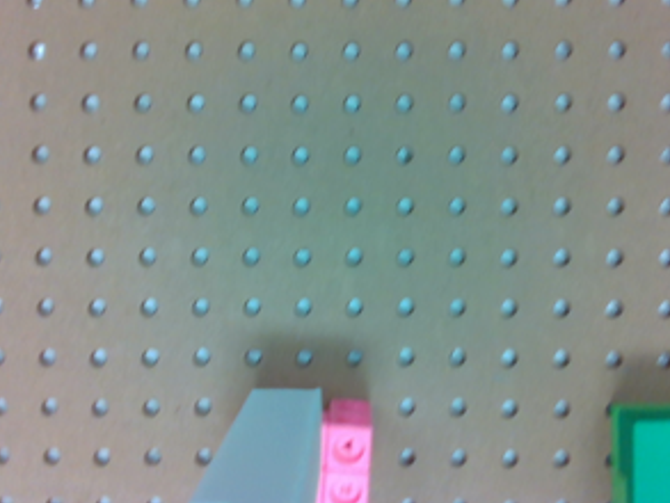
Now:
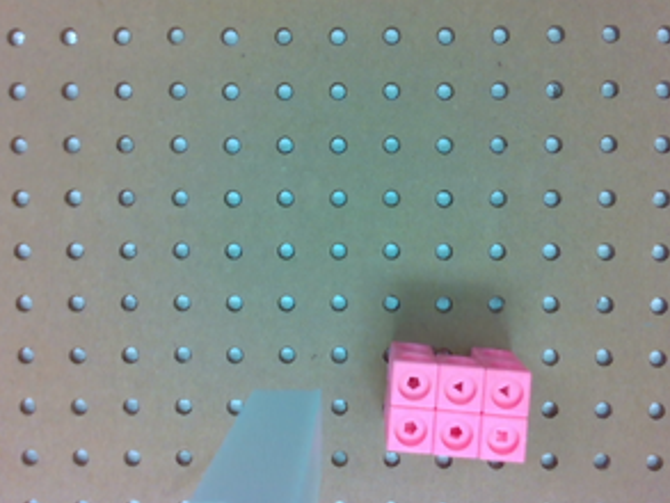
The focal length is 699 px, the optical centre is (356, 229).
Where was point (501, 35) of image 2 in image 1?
[353, 104]
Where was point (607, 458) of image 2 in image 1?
[464, 502]
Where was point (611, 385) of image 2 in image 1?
[465, 434]
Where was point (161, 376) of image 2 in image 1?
[29, 428]
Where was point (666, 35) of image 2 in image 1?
[510, 104]
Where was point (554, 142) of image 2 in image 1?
[406, 204]
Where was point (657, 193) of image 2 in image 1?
[504, 253]
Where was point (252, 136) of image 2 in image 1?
[114, 197]
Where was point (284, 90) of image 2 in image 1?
[145, 153]
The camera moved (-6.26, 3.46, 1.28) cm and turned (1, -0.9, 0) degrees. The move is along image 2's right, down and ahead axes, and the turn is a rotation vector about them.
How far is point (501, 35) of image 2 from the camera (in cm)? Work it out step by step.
In image 1: (353, 104)
Lens distortion: small
Without the rotation = (353, 104) rotated by (-1, 0.9, 0) degrees = (364, 117)
Shift in x = 364 - 501 = -137 px
Pixels from centre = 364 - 356 = 8 px
Depth = (focal length × move right - pixels from centre × move ahead) / shift = (699 × (-6.26) - 8 × 1.28) / (-137) = (-4375.74 - 10.24) / (-137) = -4385.98 / (-137) = 32.0 cm
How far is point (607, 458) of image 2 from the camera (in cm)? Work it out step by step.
In image 1: (464, 502)
Lens distortion: small
Without the rotation = (464, 502) rotated by (-1, 0.9, 0) degrees = (476, 517)
Shift in x = 476 - 607 = -131 px
Pixels from centre = 476 - 356 = 120 px
Depth = (focal length × move right - pixels from centre × move ahead) / shift = (699 × (-6.26) - 120 × 1.28) / (-131) = (-4375.74 - 153.6) / (-131) = -4529.34 / (-131) = 34.6 cm
